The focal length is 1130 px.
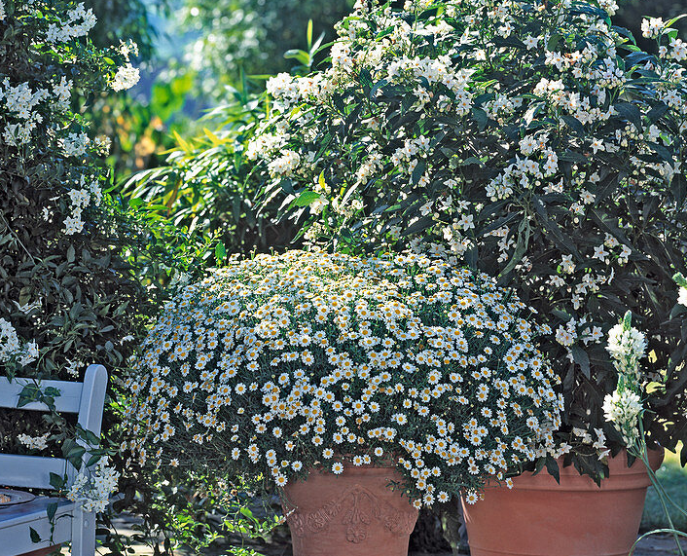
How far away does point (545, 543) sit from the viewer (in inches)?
128

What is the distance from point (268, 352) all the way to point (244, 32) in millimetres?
13739

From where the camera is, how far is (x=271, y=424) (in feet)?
8.79

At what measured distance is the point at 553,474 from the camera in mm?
3069

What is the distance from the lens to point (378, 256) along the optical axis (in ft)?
10.4

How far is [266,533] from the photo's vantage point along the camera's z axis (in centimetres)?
328

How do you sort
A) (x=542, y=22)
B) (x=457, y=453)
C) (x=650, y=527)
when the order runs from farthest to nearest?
(x=650, y=527)
(x=542, y=22)
(x=457, y=453)

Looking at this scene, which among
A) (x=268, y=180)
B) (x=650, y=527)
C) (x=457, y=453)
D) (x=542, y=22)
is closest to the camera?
(x=457, y=453)

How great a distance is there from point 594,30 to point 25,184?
1.65 m

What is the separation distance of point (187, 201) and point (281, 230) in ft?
1.27

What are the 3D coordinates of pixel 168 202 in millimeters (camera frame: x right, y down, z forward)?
(-707, -308, 4541)

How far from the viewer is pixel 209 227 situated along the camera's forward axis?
4.30 m

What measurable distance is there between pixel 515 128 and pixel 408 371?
773 mm

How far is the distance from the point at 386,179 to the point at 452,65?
14.7 inches

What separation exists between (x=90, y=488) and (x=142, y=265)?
28.6 inches

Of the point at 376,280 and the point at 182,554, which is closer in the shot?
the point at 376,280

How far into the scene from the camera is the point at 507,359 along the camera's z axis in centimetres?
281

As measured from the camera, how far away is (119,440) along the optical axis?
120 inches

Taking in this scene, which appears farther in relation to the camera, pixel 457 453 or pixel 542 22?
pixel 542 22

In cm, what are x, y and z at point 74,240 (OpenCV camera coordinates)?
(-73, -10, 301)

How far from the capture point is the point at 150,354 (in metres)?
2.82

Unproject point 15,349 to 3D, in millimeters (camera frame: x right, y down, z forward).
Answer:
(-825, 179, 2795)

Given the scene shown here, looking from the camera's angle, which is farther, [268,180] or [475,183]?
[268,180]
